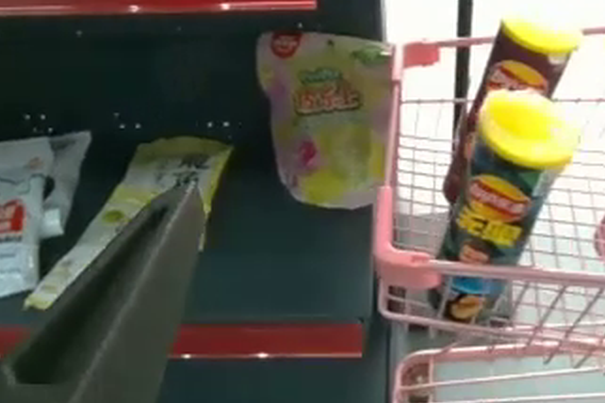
Input: If the camera pans steadily, which direction, left or right, makes the yellow lid drop out of view soonest?
Output: Left.
Input: Would turning the camera right swing it away from or toward the yellow lid?
Output: Toward.
